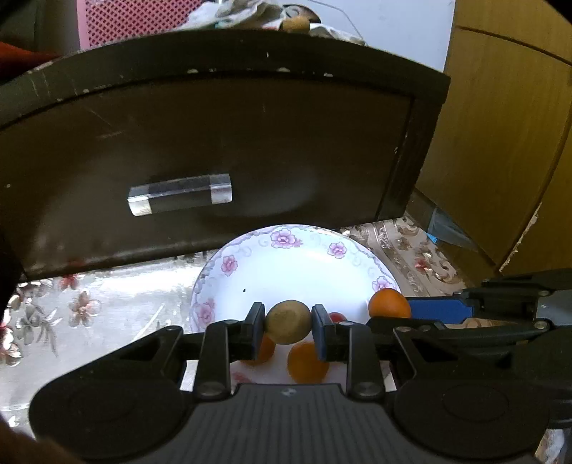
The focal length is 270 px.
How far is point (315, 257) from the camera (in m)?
0.274
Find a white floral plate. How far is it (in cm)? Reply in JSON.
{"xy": [310, 265], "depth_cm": 27.1}
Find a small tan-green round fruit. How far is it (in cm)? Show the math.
Position in the image: (289, 319)
Opposite edges: (288, 300), (288, 344)
Size in the image = 344 - 300 = 44 px
Real size ≈ 2.4 cm
Depth = focal length × real size / size in the image = 270 × 2.4 / 44 = 14.7 cm
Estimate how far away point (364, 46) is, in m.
0.170
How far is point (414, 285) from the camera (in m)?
0.274
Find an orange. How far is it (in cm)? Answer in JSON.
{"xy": [386, 303], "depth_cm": 15.5}
